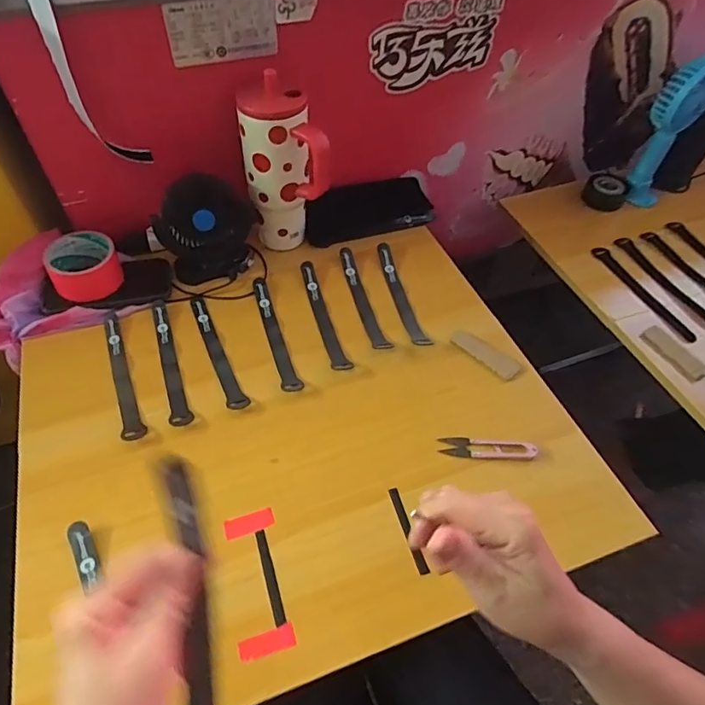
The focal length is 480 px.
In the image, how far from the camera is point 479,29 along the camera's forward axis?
0.639 meters

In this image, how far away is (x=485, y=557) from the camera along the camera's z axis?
0.282 m

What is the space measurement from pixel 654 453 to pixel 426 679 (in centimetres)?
90.8

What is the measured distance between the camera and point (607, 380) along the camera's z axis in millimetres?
1105

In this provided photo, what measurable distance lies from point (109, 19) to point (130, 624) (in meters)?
0.561

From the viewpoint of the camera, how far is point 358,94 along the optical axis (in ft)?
2.126

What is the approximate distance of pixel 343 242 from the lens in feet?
2.365

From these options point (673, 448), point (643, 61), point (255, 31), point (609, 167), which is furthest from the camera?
point (673, 448)

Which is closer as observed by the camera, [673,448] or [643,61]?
[643,61]

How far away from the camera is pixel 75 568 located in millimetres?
438

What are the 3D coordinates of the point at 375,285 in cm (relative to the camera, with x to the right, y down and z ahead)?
(3.1, -9.5, 68.5)

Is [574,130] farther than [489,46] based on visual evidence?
Yes

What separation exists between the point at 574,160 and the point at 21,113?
2.848 feet

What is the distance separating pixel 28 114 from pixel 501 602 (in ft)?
2.240

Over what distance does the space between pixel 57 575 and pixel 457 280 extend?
1.889ft

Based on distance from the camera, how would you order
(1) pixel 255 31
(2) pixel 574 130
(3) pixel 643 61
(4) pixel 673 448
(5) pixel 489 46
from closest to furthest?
(1) pixel 255 31, (5) pixel 489 46, (3) pixel 643 61, (2) pixel 574 130, (4) pixel 673 448

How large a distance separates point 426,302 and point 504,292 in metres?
0.625

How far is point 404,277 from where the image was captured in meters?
0.692

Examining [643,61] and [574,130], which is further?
[574,130]

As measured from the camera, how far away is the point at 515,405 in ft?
1.872

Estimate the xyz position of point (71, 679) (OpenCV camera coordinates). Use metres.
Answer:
(-0.137, 0.159, 0.228)

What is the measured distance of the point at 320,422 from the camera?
1.788 ft

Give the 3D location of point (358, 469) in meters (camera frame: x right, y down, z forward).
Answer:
(0.005, 0.123, 0.517)
